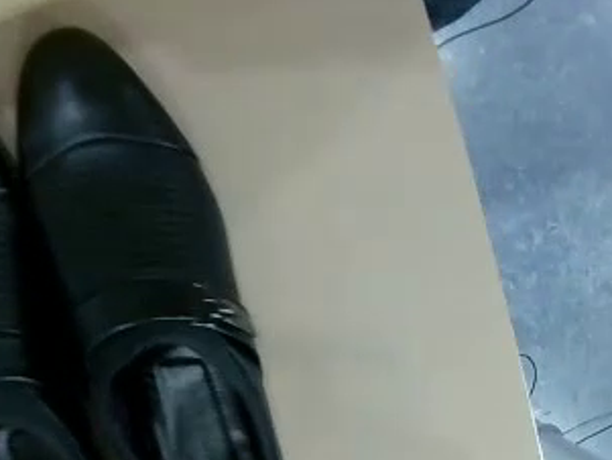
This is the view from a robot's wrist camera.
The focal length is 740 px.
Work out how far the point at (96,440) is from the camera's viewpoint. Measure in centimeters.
Approximately 32.1 centimeters.
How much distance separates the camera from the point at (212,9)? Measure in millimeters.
Its depth is about 392 millimeters.
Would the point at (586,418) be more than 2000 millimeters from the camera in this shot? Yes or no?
no
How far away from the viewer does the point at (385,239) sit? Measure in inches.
16.3 inches from the camera.
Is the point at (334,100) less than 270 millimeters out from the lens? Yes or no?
no
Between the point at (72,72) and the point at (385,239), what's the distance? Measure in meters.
They're about 0.191 meters apart.
